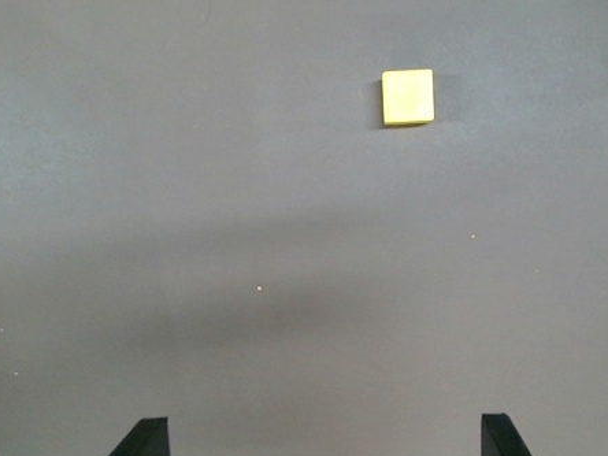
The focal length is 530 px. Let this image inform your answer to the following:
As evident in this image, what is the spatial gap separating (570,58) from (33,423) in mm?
735

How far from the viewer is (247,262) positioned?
597 millimetres

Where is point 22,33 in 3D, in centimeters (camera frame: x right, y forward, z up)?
(-29.9, 59.9, 20.8)

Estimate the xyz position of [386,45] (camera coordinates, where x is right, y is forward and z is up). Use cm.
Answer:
(8.6, 54.4, 18.9)

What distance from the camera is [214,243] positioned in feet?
1.967

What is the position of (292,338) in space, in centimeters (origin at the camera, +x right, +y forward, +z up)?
(-1.2, 60.2, -12.5)

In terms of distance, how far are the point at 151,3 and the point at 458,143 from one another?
354 mm

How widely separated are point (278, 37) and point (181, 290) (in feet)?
0.972

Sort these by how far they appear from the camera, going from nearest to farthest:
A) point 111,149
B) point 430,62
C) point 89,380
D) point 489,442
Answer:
1. point 489,442
2. point 430,62
3. point 111,149
4. point 89,380

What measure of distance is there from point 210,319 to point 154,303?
0.066 m

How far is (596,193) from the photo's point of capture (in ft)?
1.742

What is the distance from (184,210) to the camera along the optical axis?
1.967 feet

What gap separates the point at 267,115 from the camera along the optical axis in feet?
1.875

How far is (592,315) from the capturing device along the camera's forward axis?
0.548 meters

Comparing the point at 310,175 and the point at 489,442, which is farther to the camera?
the point at 310,175

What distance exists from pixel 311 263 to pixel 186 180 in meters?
0.163

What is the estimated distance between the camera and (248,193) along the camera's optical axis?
1.923 feet

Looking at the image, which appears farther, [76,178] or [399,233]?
[76,178]

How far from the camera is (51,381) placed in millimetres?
651

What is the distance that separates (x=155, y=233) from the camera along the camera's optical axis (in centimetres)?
60.8

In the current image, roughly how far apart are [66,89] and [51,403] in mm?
363

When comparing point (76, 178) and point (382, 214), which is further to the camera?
point (76, 178)

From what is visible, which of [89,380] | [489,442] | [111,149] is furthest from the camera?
[89,380]
